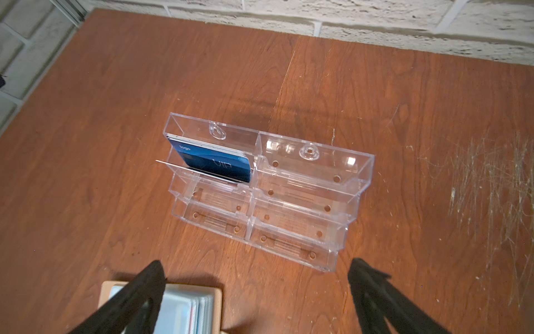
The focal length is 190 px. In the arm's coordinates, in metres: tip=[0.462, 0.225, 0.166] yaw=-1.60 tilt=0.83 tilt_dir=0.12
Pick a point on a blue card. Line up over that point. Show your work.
Blue card: pixel (221, 161)
Going straight down, the gripper lands at: (278, 252)
Offset right in the image ≈ -0.055 m
Offset up in the image ≈ 0.086 m
Image right, in the arm's axes = (cos(yaw), sin(yaw)) = (cos(-1.60), sin(-1.60)) = (-0.029, -1.000)
Image up, in the arm's axes = (-sin(yaw), cos(yaw)) = (1.000, -0.029)
Move = offset right × image right + offset up × image up = -0.055 × (-0.029, -1.000) + 0.086 × (1.000, -0.029) = (0.088, 0.053) m
Target = tip + move = (0.462, 0.225) + (0.088, 0.053) = (0.550, 0.278) m
Length of the move = √(0.088² + 0.053²) = 0.103 m
Lined up to begin with (within 0.02 m)? 0.103 ≥ 0.02, so no
